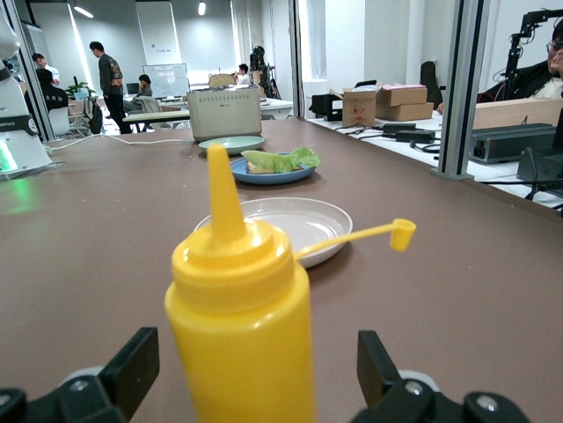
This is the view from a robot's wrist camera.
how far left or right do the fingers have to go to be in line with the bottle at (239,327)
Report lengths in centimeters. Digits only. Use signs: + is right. -0.2
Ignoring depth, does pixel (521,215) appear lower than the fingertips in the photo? no
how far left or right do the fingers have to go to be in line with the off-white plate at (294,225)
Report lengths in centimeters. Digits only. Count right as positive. +2.8
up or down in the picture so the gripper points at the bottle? up
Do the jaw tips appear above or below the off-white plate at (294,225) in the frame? below
